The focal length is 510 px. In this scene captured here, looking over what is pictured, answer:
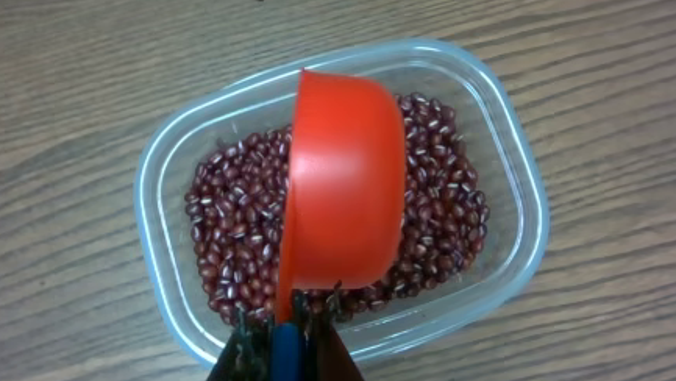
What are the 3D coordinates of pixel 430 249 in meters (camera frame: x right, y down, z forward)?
(0.040, 0.026, 0.230)

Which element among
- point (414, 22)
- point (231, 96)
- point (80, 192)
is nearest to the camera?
point (231, 96)

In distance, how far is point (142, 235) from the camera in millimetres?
197

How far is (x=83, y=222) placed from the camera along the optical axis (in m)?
0.267

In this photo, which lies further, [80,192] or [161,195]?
[80,192]

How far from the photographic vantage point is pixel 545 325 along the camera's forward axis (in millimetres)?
273

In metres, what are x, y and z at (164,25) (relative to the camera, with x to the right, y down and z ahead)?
(-0.101, -0.096, 0.283)

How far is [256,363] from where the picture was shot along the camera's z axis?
0.073m

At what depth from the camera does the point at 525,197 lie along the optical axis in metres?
0.208

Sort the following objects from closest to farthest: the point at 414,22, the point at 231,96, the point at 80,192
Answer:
1. the point at 231,96
2. the point at 80,192
3. the point at 414,22

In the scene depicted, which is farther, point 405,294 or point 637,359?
point 637,359

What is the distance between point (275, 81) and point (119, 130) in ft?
0.391

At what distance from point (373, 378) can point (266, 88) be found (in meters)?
0.158

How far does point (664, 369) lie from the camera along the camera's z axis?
27.4 centimetres

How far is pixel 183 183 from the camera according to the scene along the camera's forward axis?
0.739 ft

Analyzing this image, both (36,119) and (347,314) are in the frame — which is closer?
(347,314)

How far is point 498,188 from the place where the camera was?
0.737 feet

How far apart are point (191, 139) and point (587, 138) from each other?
0.701 ft

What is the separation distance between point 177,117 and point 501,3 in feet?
0.661

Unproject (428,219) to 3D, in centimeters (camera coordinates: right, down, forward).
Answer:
(4.0, 1.3, 23.3)

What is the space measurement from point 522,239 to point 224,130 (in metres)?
0.132

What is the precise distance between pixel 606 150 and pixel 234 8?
0.732 ft

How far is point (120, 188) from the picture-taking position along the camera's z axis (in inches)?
10.65
